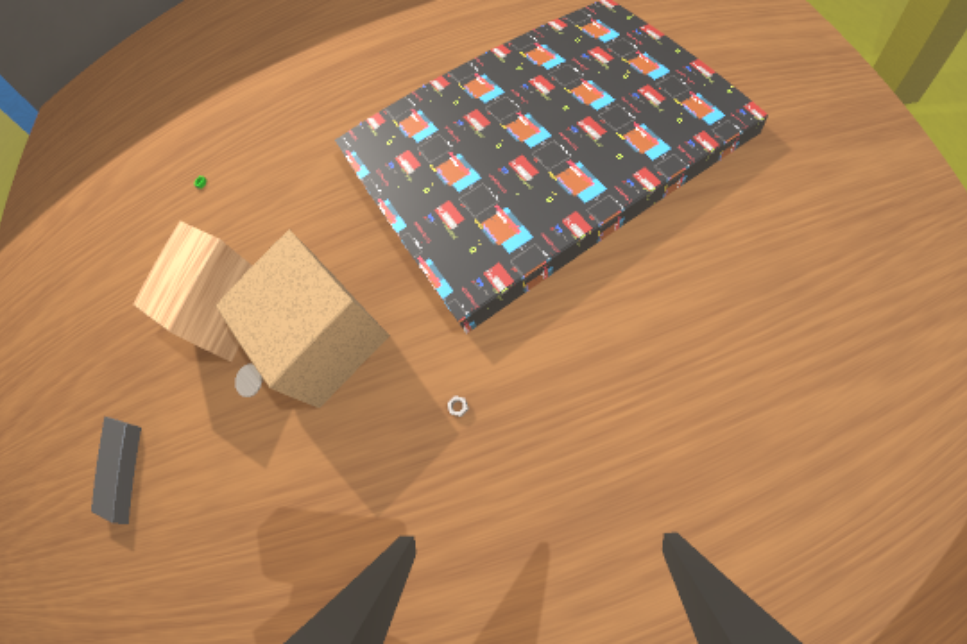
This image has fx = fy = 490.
1. whats the distance gripper tips -> the box near x=299, y=322
Measure in centimetres. A rough figure will do. Don't use digits.
sixteen centimetres
2. Find the left/right offset of the block near x=194, y=288 relative to the tips of the gripper. Measure in centimetres. A rough figure will do. Don't use digits.
left: nineteen centimetres
3. how far left-right is the block near x=115, y=471 relative to the hand
Measure in centimetres. A rough figure will do. Don't use digits.
left: twenty-eight centimetres
4. What lateral and vertical jog brings the TCP onto the line toward the nut near x=453, y=401 in centimetres? A rough figure will do. Don't use digits.
left: four centimetres, then up: one centimetre
5. Up or down in the image to point at the block near x=194, y=288?
up
6. Which horizontal and vertical shift centers the end effector on the coin near x=248, y=381 in centimetres? A rough figure will do. Don't use digits.
left: eighteen centimetres, then up: one centimetre
7. how far left or right do the fingers have to go to be in line with pixel x=81, y=548
Measure in centimetres. A rough figure will do. Don't use digits.
left: thirty-five centimetres
